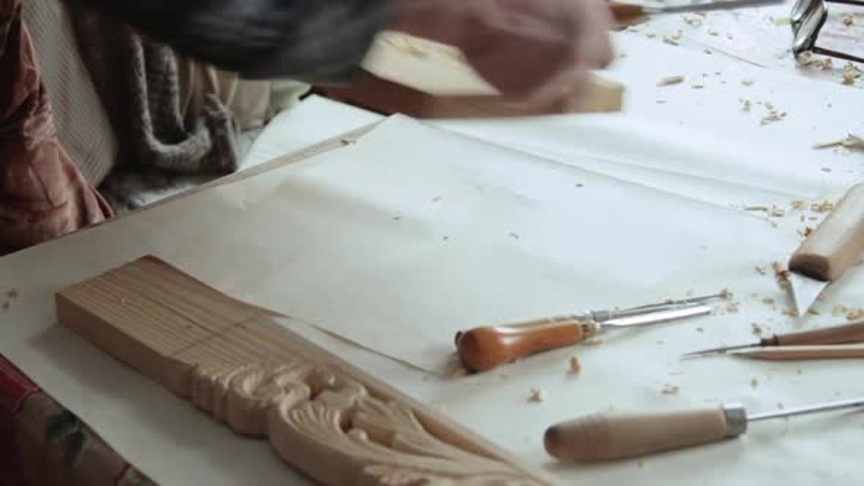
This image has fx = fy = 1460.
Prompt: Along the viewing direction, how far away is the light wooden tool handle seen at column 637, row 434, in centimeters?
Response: about 101.2 cm

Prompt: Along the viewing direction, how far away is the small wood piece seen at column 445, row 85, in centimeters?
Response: about 107.5 cm

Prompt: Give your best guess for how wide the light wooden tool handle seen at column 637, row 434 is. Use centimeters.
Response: about 2.9 cm

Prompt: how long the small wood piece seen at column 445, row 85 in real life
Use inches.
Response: about 8.9 in

